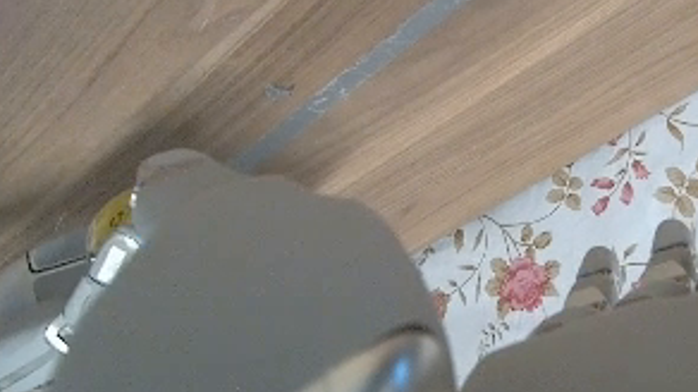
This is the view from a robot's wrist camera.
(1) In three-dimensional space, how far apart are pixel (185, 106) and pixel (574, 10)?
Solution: Roughly 28.3cm
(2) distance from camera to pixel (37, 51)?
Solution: Roughly 36.5cm
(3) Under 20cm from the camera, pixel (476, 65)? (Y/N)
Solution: N
